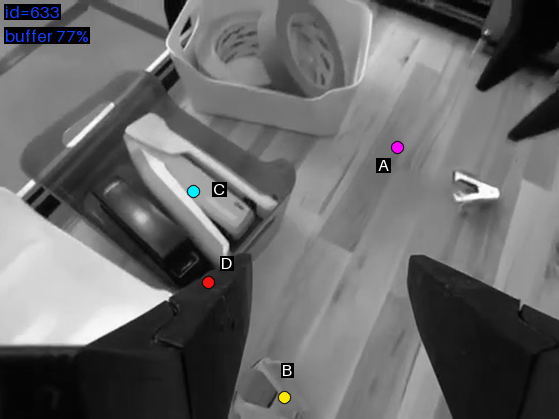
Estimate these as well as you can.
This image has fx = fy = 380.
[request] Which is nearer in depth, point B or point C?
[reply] point B
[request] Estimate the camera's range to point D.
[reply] 85 millimeters
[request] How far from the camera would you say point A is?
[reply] 428 millimeters
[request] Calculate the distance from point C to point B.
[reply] 193 millimeters
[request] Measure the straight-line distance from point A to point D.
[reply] 385 millimeters
